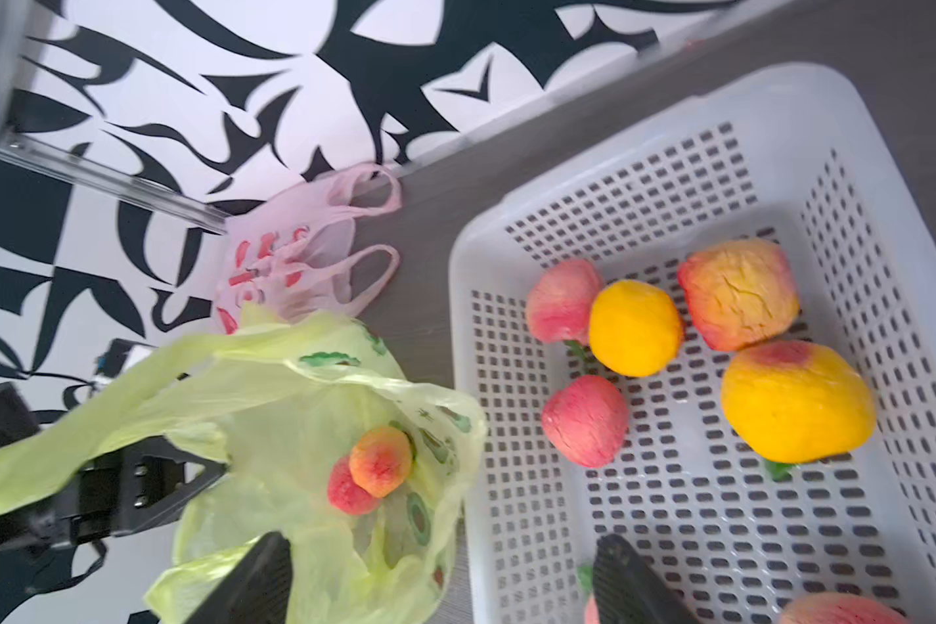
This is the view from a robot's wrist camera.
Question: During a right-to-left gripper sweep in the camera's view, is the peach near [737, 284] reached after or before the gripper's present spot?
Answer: Before.

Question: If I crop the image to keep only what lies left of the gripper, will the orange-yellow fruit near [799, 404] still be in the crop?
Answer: No.

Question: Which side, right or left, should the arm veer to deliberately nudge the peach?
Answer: Right.

